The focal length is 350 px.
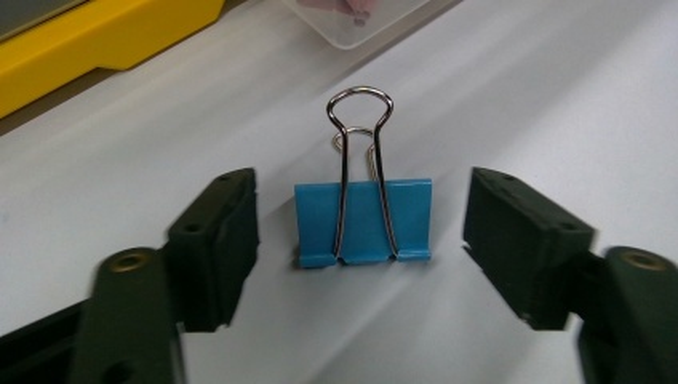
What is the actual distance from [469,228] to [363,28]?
0.261ft

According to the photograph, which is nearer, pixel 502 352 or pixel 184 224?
pixel 184 224

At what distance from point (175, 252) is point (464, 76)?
0.135 m

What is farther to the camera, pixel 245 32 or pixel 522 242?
pixel 245 32

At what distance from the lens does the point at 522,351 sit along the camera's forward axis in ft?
0.341

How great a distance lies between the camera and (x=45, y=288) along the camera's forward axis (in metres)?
0.114

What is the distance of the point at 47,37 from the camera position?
0.131 meters

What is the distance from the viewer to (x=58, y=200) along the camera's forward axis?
0.418 feet

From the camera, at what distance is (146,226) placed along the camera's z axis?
0.402ft

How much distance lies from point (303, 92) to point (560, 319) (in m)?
0.119

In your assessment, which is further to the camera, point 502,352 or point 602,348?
point 502,352

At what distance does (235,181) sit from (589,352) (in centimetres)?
8.4

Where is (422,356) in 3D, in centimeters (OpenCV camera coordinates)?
(2.5, 4.9, 10.4)

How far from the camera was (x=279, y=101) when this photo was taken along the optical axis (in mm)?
145

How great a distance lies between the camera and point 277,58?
156 mm

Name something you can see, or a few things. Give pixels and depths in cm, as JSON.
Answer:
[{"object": "blue binder clip", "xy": [363, 220], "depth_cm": 10.8}]

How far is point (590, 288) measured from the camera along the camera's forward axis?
6.6cm

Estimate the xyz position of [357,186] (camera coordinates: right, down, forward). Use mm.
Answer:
(6, -2, 106)
